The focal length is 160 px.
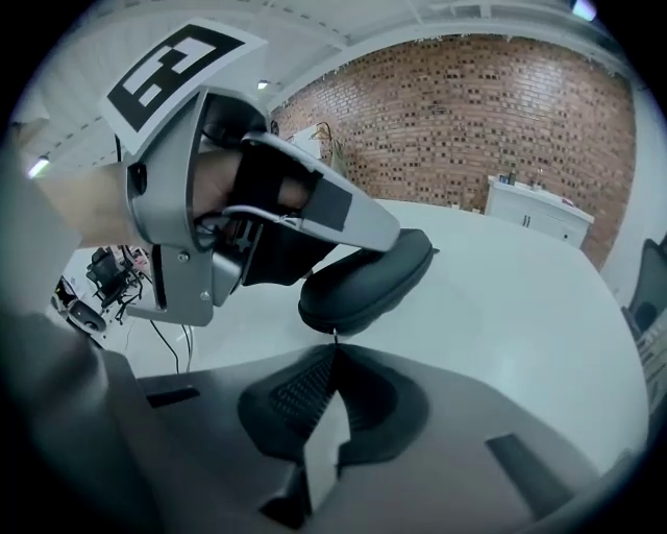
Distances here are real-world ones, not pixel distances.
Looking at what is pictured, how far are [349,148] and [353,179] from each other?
0.465 meters

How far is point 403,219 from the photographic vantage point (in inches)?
14.31

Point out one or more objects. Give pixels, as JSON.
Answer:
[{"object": "case", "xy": [375, 272]}]

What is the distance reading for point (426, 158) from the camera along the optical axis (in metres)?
1.424

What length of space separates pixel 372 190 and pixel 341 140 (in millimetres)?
896

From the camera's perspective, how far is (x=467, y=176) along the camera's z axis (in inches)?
48.85

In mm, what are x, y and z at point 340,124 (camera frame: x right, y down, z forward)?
(60, -2070, 1810)

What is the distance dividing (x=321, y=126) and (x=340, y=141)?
429mm

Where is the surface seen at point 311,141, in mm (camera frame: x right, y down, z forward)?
(-342, -1741, 1809)

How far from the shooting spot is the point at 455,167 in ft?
4.180

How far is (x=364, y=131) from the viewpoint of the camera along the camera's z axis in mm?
1688

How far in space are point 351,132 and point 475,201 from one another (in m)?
1.805

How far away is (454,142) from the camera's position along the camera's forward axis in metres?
1.135

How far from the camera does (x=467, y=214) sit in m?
0.331

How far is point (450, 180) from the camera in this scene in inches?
54.59
